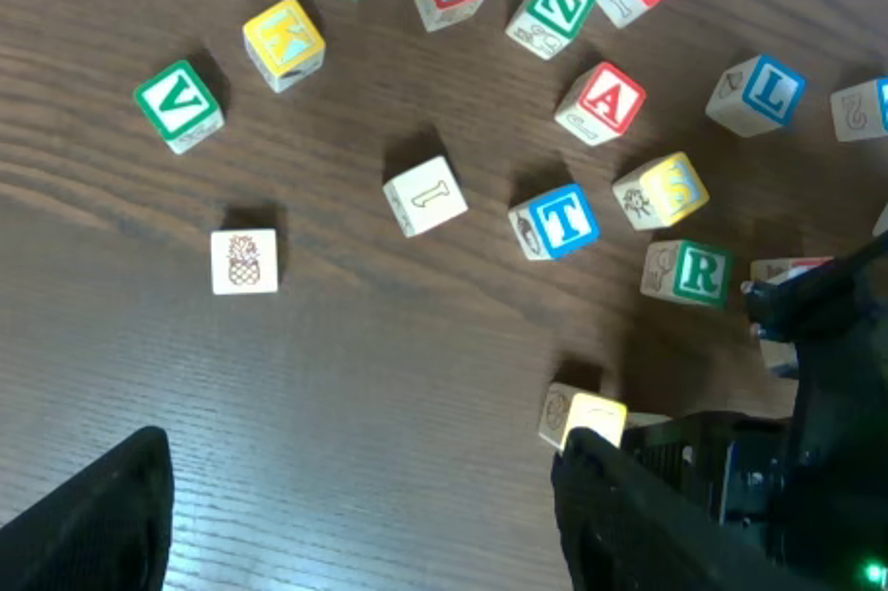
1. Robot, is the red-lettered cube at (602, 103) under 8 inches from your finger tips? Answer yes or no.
No
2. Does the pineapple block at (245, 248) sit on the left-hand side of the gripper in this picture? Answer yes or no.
Yes
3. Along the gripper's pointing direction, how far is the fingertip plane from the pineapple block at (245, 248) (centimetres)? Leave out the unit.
19.6
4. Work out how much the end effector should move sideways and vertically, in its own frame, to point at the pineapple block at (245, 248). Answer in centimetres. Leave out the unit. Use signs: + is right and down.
-5.3, 6.2
